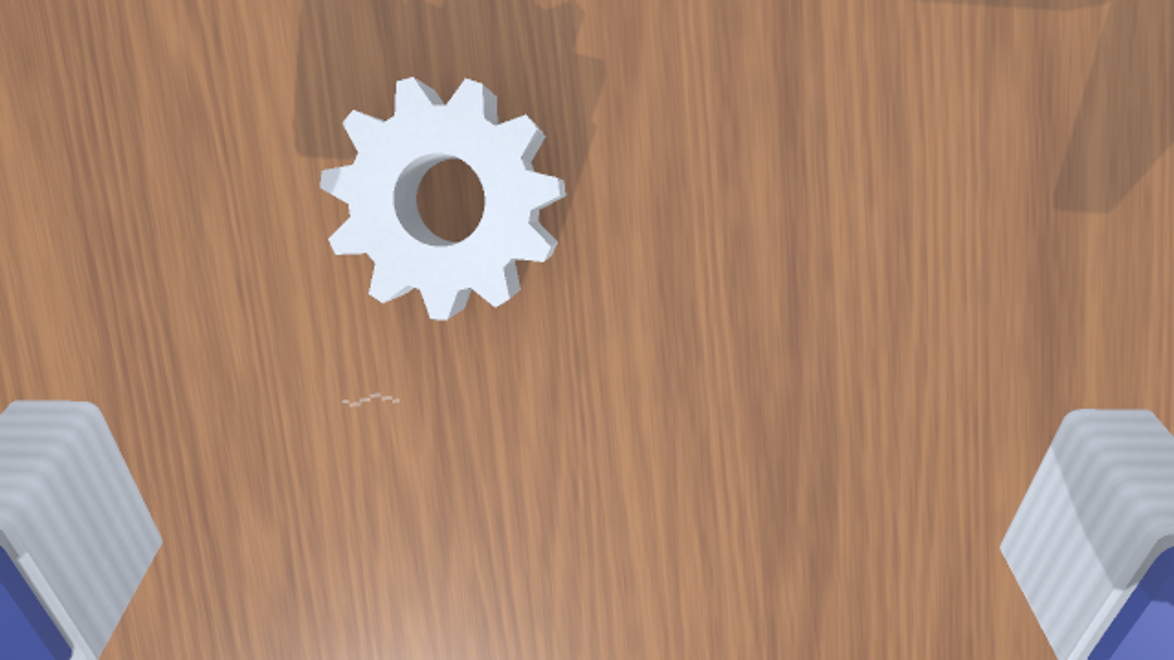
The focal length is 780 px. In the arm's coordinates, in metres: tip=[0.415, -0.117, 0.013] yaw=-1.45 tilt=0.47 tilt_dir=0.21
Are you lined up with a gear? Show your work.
Gear: pixel (398, 180)
Where the gripper would land: (593, 399)
Gap right in the picture ~ -0.029 m
Gap up in the picture ~ 0.036 m
Picture right, in the arm's axes = (cos(yaw), sin(yaw)) = (cos(-1.45), sin(-1.45)) = (0.121, -0.993)
Picture up, in the arm's axes = (-sin(yaw), cos(yaw)) = (0.993, 0.121)
Move = gap right * picture right + gap up * picture up = -0.029 * (0.121, -0.993) + 0.036 * (0.993, 0.121) = (0.032, 0.033) m
Target = tip + move = (0.415, -0.117) + (0.032, 0.033) = (0.447, -0.084) m
Distance to move = sqrt(0.032**2 + 0.033**2) = 0.046 m
Lined up (within 0.02 m)? 0.046 >= 0.02, so no
